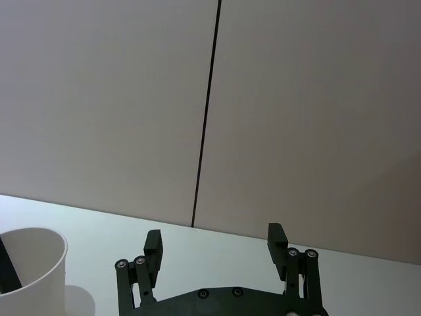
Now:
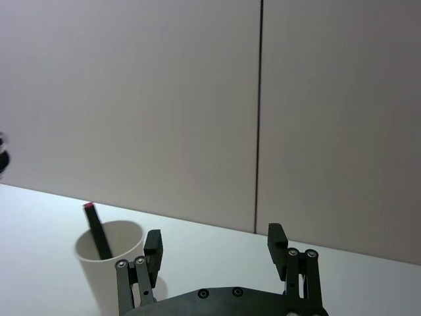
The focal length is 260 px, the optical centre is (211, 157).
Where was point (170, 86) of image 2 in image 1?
[116, 58]
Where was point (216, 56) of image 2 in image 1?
[173, 26]
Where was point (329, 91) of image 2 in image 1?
[293, 77]
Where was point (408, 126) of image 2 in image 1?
[361, 117]
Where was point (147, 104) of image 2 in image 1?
[86, 78]
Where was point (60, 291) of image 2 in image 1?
out of view
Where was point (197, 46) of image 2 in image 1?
[151, 12]
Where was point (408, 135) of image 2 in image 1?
[361, 125]
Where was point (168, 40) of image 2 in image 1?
[114, 0]
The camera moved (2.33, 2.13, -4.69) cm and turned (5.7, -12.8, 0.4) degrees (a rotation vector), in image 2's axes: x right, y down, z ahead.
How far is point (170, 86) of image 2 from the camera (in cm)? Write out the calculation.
Match in image 1: (116, 58)
Lens distortion: small
With the camera's turn undone = (116, 58) rotated by (-5.7, 12.8, -0.4) degrees = (179, 91)
Shift in x = 179 - 170 = 9 px, too small to triangulate
Depth ≈ 51.7 cm
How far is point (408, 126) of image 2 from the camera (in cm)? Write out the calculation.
Match in image 1: (361, 117)
Lens distortion: small
With the camera's turn undone = (361, 117) rotated by (-5.7, 12.8, -0.4) degrees = (449, 137)
Shift in x = 449 - 408 = 41 px
Pixels from centre = 449 - 211 = 238 px
Depth = (focal length × move right - pixels from centre × move ahead) / shift = (260 × 2.33 - 238 × (-4.69)) / 41 = (605.8 - (-1116.22)) / 41 = 1722.02 / 41 = 42.0 cm
